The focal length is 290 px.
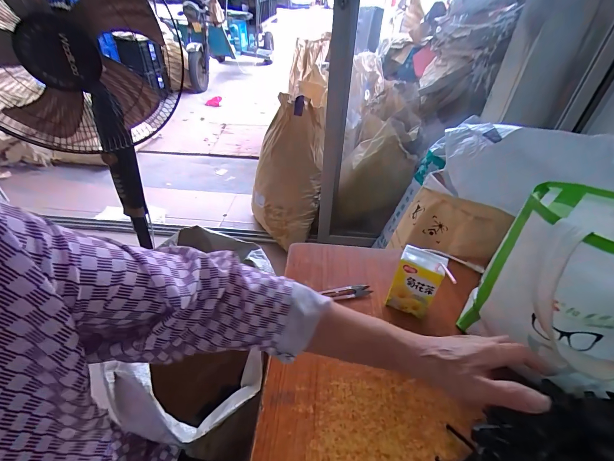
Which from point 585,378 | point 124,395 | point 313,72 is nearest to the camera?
point 585,378

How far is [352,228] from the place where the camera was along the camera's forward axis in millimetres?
1553

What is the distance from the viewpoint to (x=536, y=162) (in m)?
0.63

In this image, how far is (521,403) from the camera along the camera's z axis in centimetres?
26.0

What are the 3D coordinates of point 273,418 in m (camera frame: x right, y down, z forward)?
(-0.041, 0.233, 0.364)

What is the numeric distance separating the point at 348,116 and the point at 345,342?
1.21 metres

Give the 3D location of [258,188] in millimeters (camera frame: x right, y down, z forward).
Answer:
(-224, -194, 1367)

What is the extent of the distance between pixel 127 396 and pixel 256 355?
19.0 cm

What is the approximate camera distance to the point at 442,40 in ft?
4.74

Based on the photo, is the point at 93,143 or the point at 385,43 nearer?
the point at 93,143

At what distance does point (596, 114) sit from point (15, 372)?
1495 mm

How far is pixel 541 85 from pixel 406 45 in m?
1.10

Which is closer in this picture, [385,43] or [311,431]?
[311,431]

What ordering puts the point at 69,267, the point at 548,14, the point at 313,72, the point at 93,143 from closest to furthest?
the point at 69,267 < the point at 93,143 < the point at 548,14 < the point at 313,72

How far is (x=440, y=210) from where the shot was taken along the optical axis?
0.69 metres

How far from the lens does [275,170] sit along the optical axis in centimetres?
129.1

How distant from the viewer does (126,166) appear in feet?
2.51

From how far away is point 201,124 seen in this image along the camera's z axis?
8.694ft

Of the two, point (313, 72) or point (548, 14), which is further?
point (313, 72)

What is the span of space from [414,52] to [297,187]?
1376mm

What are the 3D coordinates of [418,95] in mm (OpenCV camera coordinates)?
(595, -717, 1567)

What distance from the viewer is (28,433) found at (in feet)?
0.69

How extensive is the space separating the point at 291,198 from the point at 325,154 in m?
0.25
